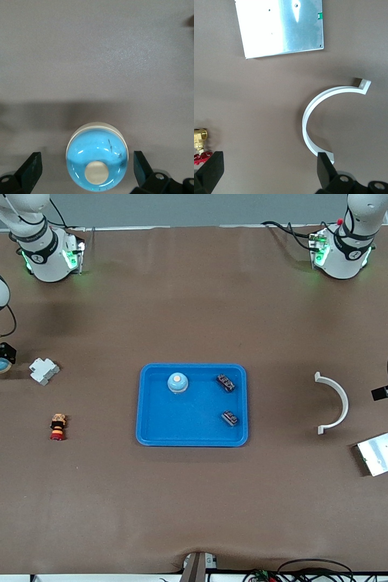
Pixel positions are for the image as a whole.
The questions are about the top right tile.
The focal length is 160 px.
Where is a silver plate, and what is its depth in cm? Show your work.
Location: (281, 27)
Edge pixels: (240, 29), (322, 24)
Size in the image = sqrt((322 - 240)^2 + (29 - 24)^2) = 82 px
Physical size ≈ 12.9 cm
Distance = focal length * physical size / size in the image = 160 * 12.9 / 82 = 25.2 cm
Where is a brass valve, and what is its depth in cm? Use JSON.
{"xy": [197, 143], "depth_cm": 35.2}
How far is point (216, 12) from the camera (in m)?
0.282
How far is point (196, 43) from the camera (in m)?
0.303
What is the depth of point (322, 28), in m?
0.244
